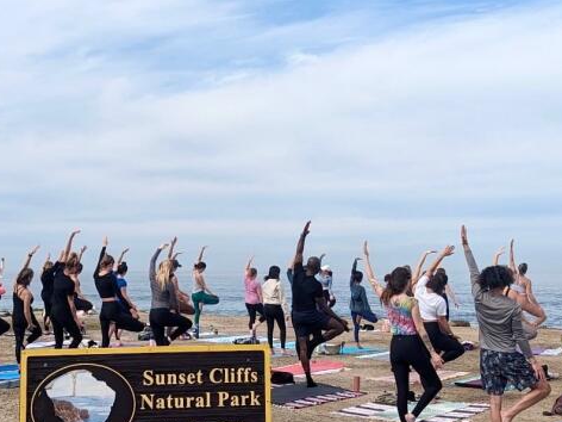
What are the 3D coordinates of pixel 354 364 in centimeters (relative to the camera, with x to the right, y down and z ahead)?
(150, 323, 1922)

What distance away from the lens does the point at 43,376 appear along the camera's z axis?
7.54m

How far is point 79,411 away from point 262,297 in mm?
12416

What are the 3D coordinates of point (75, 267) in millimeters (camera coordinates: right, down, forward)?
(-3767, 1049, 15990)

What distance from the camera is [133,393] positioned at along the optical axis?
305 inches

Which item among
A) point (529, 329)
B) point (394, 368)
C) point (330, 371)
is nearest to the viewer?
point (394, 368)

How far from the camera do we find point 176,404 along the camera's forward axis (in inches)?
310

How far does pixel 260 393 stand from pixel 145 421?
1083mm

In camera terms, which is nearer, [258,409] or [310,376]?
[258,409]

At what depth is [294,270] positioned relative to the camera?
47.5ft

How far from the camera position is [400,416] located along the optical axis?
36.2 feet

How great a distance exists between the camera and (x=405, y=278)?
10.7m

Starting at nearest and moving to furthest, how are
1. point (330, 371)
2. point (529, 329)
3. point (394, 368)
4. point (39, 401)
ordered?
point (39, 401)
point (394, 368)
point (529, 329)
point (330, 371)

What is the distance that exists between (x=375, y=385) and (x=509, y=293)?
5167 mm

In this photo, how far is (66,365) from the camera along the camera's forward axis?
25.0 ft

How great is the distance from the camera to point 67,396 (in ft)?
24.8

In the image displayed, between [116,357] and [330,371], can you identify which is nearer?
[116,357]

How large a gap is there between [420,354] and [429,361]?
169 mm

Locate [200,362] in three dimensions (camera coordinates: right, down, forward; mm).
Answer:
(-735, 1371, 8027)

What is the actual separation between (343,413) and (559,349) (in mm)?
10632

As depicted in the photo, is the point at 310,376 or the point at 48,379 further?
the point at 310,376

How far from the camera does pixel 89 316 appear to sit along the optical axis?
3620cm

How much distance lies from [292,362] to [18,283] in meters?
6.16
